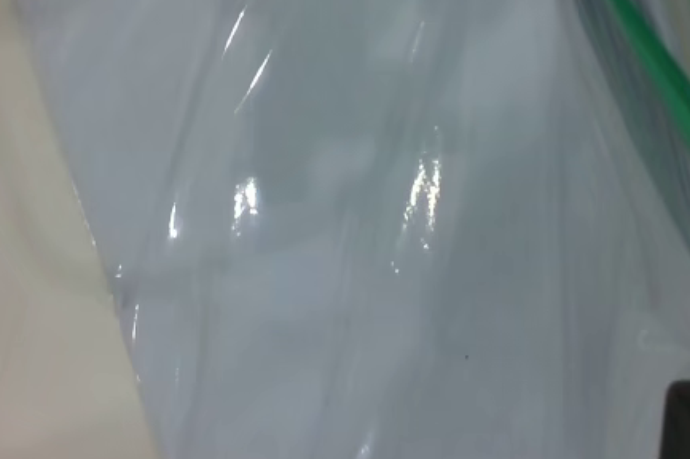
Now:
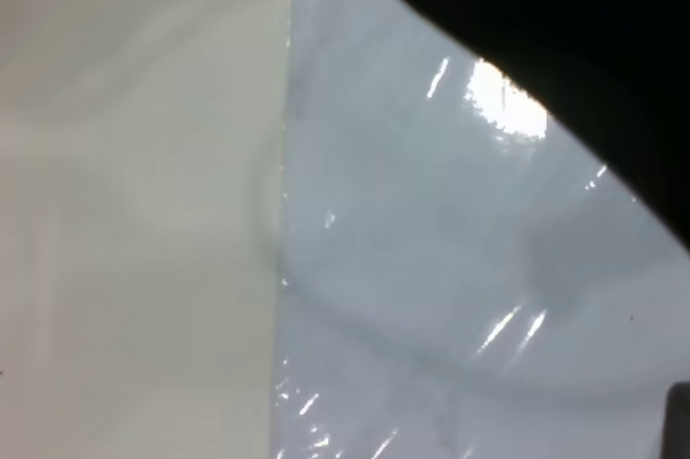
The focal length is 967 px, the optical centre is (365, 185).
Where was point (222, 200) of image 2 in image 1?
[62, 406]
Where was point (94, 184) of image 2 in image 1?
out of view
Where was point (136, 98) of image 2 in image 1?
out of view
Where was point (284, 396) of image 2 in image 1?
out of view
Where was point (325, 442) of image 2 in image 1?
out of view
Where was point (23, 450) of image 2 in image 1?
out of view
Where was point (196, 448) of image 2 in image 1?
out of view
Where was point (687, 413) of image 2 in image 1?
on the gripper
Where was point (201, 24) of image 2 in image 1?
out of view
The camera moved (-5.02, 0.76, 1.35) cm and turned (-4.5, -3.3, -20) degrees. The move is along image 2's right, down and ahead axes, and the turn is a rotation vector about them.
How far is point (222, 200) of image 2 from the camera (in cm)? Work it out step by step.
In image 1: (62, 406)
Lens distortion: small
Corrected for the turn = (62, 406) rotated by (4.5, 3.3, 20) degrees = (81, 222)
Parallax in x = 81 − 222 = -141 px
Pixels from centre = 81 − 365 = -284 px
Depth = (focal length × move right − pixels from centre × move ahead) / parallax = (967 × (-5.02) − (-284) × 1.35) / (-141) = (-4854.34 − (-383.4)) / (-141) = -4470.94 / (-141) = 31.7 cm
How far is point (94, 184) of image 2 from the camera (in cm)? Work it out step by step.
In image 1: out of view, so can't triangulate
Depth ≈ 35.0 cm
